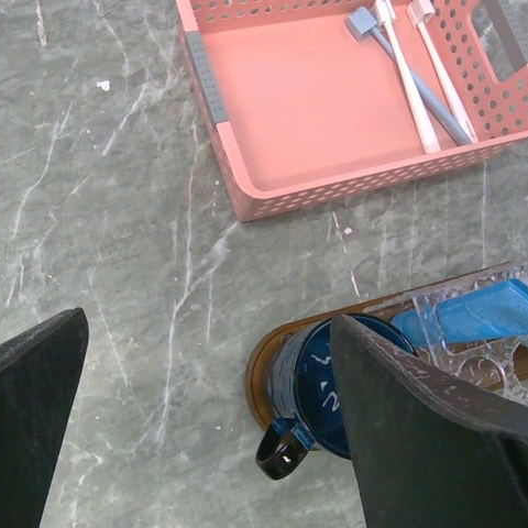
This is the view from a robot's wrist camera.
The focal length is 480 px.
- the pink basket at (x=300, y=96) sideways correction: right by 7 cm
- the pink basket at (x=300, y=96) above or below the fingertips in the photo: above
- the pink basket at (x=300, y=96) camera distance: 46 cm
